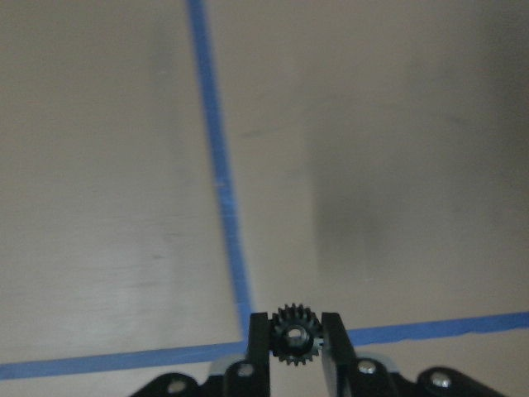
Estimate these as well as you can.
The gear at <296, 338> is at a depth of 14.0 cm.
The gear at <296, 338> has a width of 1.8 cm.
